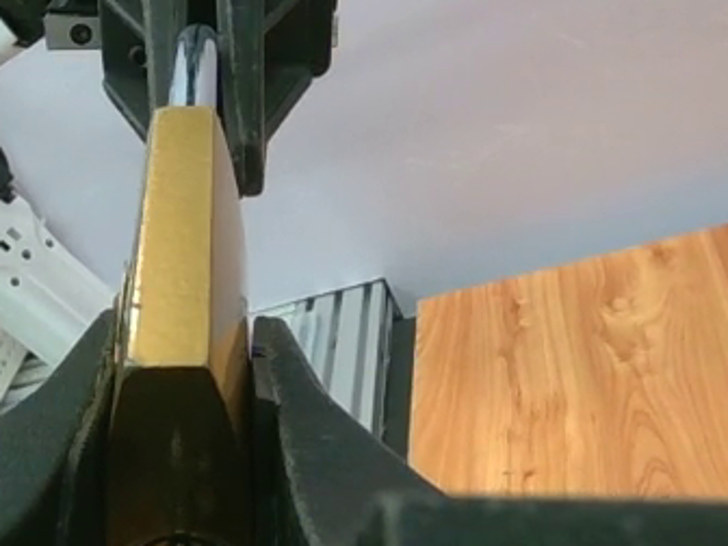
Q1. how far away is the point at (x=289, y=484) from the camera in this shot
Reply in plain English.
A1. It's about 3.2 inches away.

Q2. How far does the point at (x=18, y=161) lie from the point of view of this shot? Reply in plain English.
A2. Around 33.2 inches.

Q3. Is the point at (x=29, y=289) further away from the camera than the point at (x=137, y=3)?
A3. yes

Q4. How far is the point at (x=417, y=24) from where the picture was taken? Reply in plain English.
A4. 29.1 inches or so.

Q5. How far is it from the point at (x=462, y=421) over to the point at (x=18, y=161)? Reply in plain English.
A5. About 18.4 inches apart.

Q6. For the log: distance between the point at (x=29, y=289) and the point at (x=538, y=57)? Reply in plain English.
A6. Around 17.3 inches.

